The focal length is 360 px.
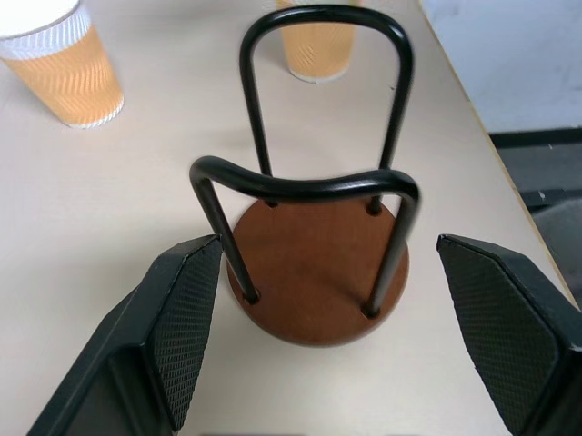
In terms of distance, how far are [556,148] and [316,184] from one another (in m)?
1.225

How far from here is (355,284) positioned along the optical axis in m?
0.195

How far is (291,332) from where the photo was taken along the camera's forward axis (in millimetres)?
184

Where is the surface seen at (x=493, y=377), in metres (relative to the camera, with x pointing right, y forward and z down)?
(0.043, 0.076, 0.034)

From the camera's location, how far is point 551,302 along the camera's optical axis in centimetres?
6.5

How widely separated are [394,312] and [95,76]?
269 mm

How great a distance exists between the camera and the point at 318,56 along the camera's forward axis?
0.277 meters

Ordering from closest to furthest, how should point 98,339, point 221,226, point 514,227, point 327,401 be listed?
point 98,339 < point 221,226 < point 327,401 < point 514,227

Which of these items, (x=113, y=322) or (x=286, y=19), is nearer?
(x=113, y=322)

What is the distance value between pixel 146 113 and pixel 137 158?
0.157 feet

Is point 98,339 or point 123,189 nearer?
point 98,339

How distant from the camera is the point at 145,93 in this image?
30.4cm

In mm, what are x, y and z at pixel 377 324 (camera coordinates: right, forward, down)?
(45, 185, 55)

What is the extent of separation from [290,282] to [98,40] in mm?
228

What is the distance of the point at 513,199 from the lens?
23.1 cm

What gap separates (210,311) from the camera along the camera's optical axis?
0.094 metres

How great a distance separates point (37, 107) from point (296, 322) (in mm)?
292

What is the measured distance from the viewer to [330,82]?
0.299m

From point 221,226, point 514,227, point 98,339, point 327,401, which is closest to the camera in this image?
point 98,339

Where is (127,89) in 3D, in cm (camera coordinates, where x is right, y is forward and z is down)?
(-14.2, 30.8, -11.3)

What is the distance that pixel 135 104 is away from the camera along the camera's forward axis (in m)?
0.297

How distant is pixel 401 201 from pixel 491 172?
0.582 feet
